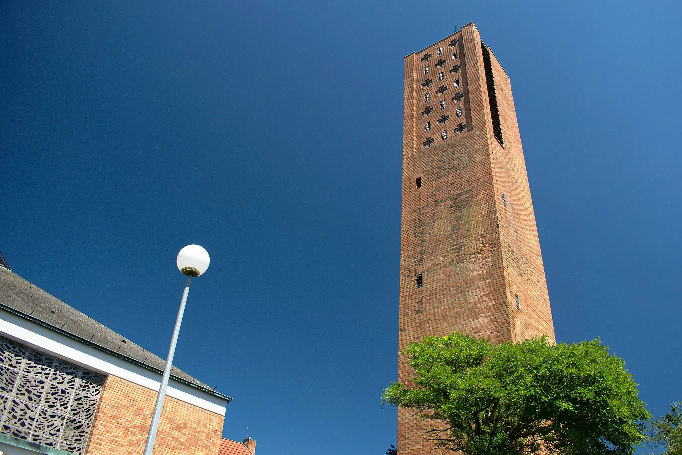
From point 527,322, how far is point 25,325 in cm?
1896

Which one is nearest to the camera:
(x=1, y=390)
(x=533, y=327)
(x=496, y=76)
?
(x=1, y=390)

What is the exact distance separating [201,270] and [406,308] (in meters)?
16.6

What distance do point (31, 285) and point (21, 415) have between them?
23.4ft

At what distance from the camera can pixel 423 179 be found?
89.1ft

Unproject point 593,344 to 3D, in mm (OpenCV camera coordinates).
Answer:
(7075, 3260, 13227)

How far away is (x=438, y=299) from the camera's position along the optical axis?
72.8 feet

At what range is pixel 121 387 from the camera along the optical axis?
13859mm

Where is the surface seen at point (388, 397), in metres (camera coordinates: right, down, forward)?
(1.48, 5.25, 14.61)

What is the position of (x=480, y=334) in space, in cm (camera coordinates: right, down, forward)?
(583, 450, 1983)

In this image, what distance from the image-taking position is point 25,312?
12.5m

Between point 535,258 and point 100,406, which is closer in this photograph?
point 100,406

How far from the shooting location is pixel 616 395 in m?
11.6

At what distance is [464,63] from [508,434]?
2542 cm

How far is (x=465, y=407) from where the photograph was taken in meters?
12.3

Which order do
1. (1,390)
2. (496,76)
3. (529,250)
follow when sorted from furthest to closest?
1. (496,76)
2. (529,250)
3. (1,390)

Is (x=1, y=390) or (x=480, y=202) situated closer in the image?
(x=1, y=390)

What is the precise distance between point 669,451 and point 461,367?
11.4 m

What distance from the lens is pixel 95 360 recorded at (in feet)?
44.5

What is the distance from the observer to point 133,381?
1423cm

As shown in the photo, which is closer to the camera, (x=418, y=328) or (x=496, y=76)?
(x=418, y=328)

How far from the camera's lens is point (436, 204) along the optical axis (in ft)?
83.4

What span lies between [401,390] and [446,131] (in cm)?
1839
